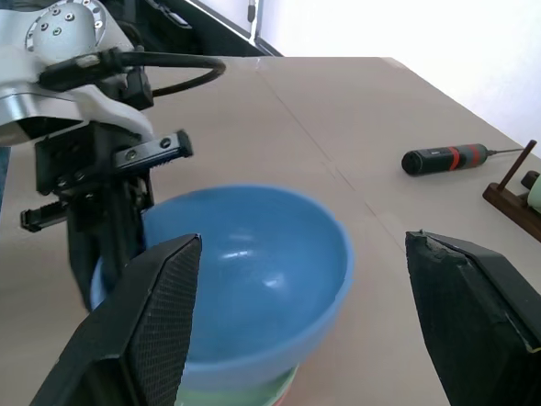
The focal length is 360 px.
Is pixel x=64, y=208 at less than 10 cm from the camera? Reply YES or NO. -> NO.
Work out whether pixel x=12, y=134 or pixel x=155, y=284 is the more distant one. -> Pixel x=12, y=134.
How far away from the viewer does pixel x=152, y=310 sit? -> Approximately 6.5 cm.
What is the Euclidean distance between pixel x=155, y=284 and pixel x=95, y=166? -> Approximately 14.3 cm.
Estimate the distance that separates pixel x=64, y=208 and pixel x=152, y=310. -> Approximately 19.6 cm.
Is pixel x=95, y=166 more distant from the camera than 30 cm? Reply YES or NO. -> NO.
